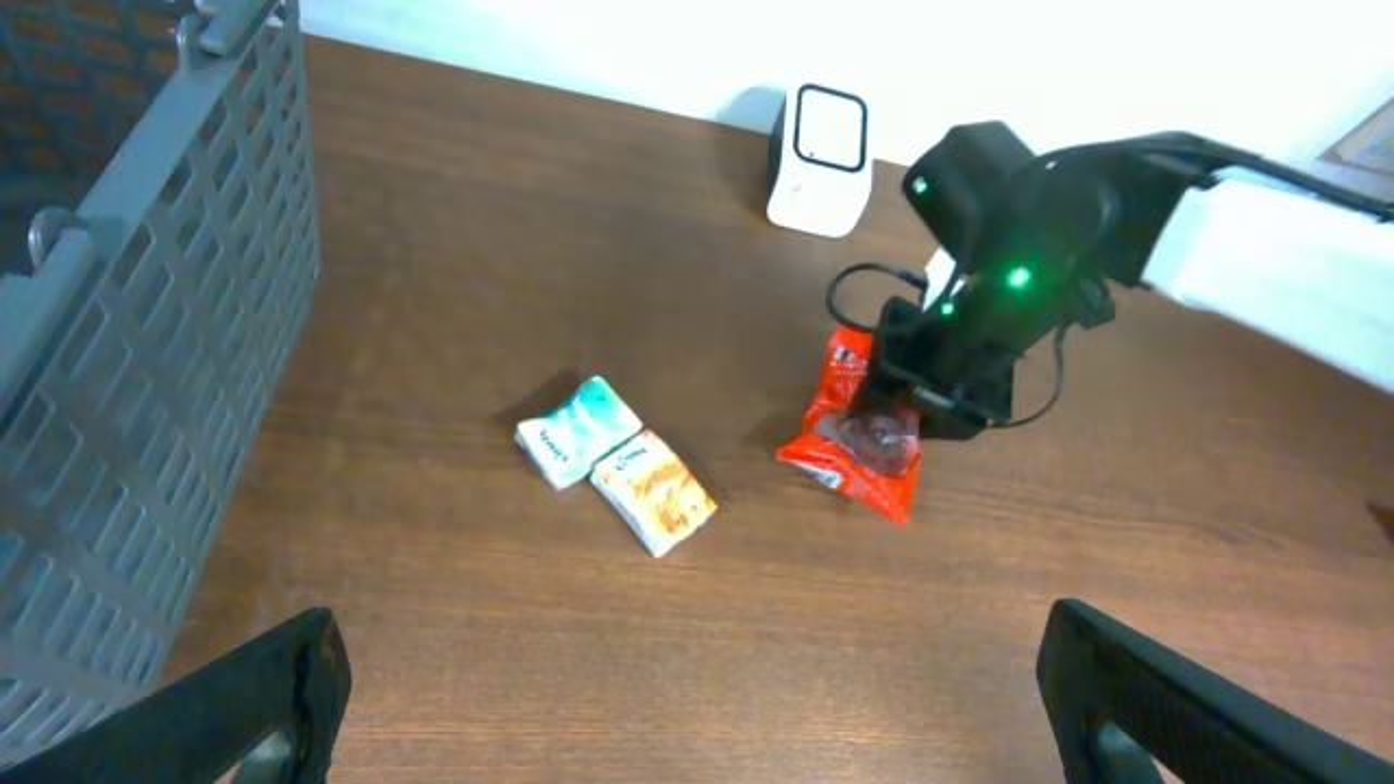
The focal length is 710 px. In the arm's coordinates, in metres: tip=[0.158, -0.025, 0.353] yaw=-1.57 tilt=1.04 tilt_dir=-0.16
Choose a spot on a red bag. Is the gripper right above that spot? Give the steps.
Red bag: pixel (854, 449)
Going straight down, the gripper lands: below the picture
Error right in the picture ≈ 0.201 m
Error up in the picture ≈ 0.217 m
Picture right, in the arm's axes = (cos(yaw), sin(yaw)) = (cos(-1.57), sin(-1.57)) = (0.001, -1.000)
Picture up, in the arm's axes = (-sin(yaw), cos(yaw)) = (1.000, 0.001)
Move = error right * picture right + error up * picture up = 0.201 * (0.001, -1.000) + 0.217 * (1.000, 0.001) = (0.217, -0.201) m
New position = tip + move = (0.158, -0.025) + (0.217, -0.201) = (0.375, -0.226) m
Length of the move = sqrt(0.217^2 + (-0.201)^2) = 0.296 m
Lined up (within 0.02 m)? 0.296 >= 0.02, so no
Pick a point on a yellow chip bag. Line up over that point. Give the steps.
Yellow chip bag: pixel (641, 478)
Going straight down, the gripper lands: below the picture
Error right in the picture ≈ 0.051 m
Error up in the picture ≈ 0.186 m
Picture right, in the arm's axes = (cos(yaw), sin(yaw)) = (cos(-1.57), sin(-1.57)) = (0.001, -1.000)
Picture up, in the arm's axes = (-sin(yaw), cos(yaw)) = (1.000, 0.001)
Move = error right * picture right + error up * picture up = 0.051 * (0.001, -1.000) + 0.186 * (1.000, 0.001) = (0.186, -0.051) m
New position = tip + move = (0.158, -0.025) + (0.186, -0.051) = (0.344, -0.076) m
Length of the move = sqrt(0.186^2 + (-0.051)^2) = 0.193 m
Lined up before moving (within 0.02 m)? 0.193 >= 0.02, so no
